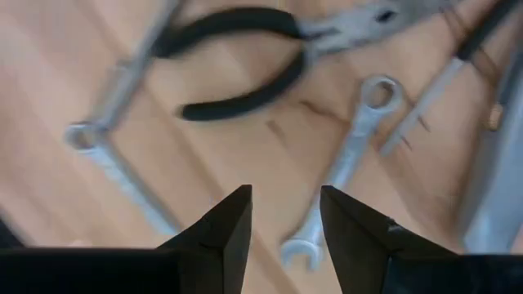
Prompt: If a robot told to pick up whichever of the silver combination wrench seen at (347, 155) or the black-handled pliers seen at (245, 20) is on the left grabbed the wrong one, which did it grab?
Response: the silver combination wrench

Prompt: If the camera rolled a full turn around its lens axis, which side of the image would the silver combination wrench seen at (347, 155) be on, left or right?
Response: right

